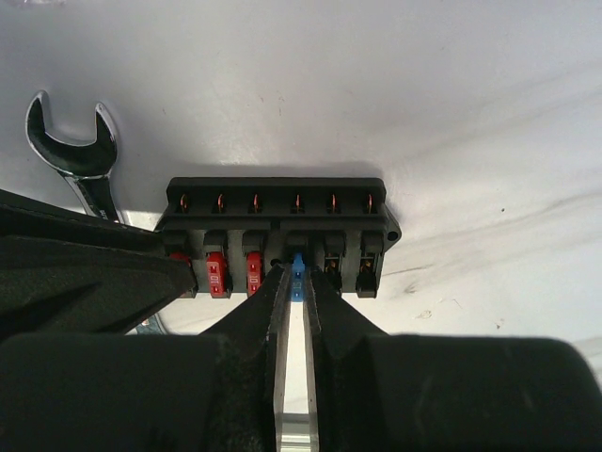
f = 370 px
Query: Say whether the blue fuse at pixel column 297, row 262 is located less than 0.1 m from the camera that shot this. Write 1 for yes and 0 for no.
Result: 0
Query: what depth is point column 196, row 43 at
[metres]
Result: About 0.133 m.
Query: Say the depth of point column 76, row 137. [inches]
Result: The camera is 5.9 in from point column 76, row 137.
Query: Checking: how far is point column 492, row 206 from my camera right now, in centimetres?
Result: About 17.4 cm from the camera.
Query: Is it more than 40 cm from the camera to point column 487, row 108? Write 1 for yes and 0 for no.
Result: 0
